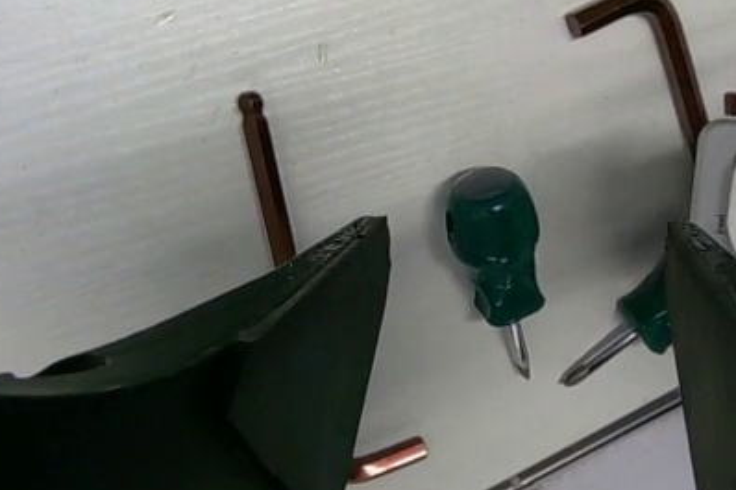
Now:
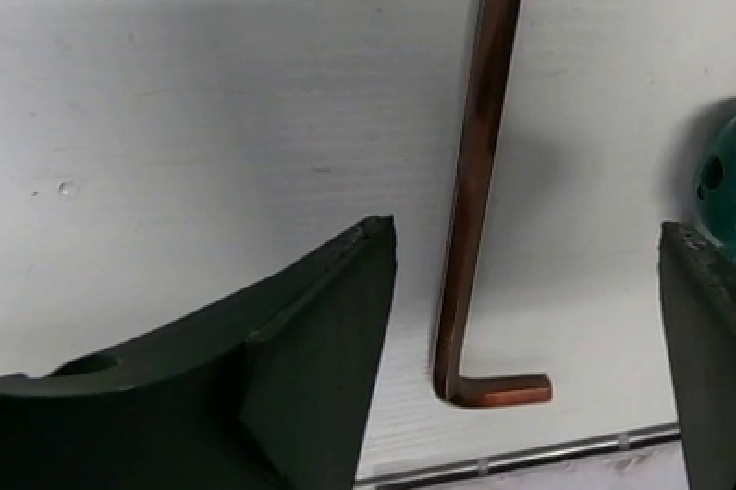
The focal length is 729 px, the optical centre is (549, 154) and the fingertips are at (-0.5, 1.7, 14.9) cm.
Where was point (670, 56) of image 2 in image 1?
[397, 159]
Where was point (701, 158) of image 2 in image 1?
[444, 218]
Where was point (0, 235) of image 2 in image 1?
out of view
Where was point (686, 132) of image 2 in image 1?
[433, 206]
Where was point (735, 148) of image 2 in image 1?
[457, 201]
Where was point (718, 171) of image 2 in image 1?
[450, 219]
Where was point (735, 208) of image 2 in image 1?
[471, 238]
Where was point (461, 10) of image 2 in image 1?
[241, 169]
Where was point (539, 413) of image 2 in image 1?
[427, 477]
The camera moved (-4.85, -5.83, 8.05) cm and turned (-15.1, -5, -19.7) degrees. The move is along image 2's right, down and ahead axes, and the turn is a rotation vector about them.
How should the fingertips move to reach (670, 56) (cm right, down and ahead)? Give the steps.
In image 1: (397, 159)
Lens distortion: small
Corrected for the turn = (397, 159) rotated by (15.1, 5, 19.7) degrees = (497, -75)
Parallax in x = 497 - 670 = -173 px
Pixels from centre = 497 - 549 = -52 px
Depth = (focal length * move right - pixels from centre * move ahead) / parallax = (729 * (-4.85) - (-52) * 8.05) / (-173) = (-3535.65 - (-418.6)) / (-173) = -3117.05 / (-173) = 18.0 cm
Right of the camera = (x - centre x) * depth / focal length = (670 - 549) * 18.0 / 729 = 3.0 cm
Down from the camera = (y - centre y) * depth / focal length = (56 - 154) * 18.0 / 729 = -2.4 cm
From the fingertips = (right, down, depth) - fingertips = (3.0, -2.4, 18.0) - (-0.5, 1.7, 14.9) = (3.5, -4.1, 3.1) cm
Would closing now pinch that exact spot? no
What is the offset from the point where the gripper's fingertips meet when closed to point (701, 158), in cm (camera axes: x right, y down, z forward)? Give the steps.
In image 1: (444, 218)
Lens distortion: small
Corrected for the turn = (444, 218) rotated by (15.1, 5, 19.7) degrees = (524, -1)
Parallax in x = 524 - 701 = -177 px
Pixels from centre = 524 - 549 = -25 px
Depth = (focal length * move right - pixels from centre * move ahead) / parallax = (729 * (-4.85) - (-25) * 8.05) / (-177) = (-3535.65 - (-201.25)) / (-177) = -3334.4 / (-177) = 18.8 cm
Right of the camera = (x - centre x) * depth / focal length = (701 - 549) * 18.8 / 729 = 3.9 cm
Down from the camera = (y - centre y) * depth / focal length = (158 - 154) * 18.8 / 729 = 0.1 cm
From the fingertips = (right, down, depth) - fingertips = (3.9, 0.1, 18.8) - (-0.5, 1.7, 14.9) = (4.4, -1.6, 3.9) cm
Would closing now pinch that exact spot? no
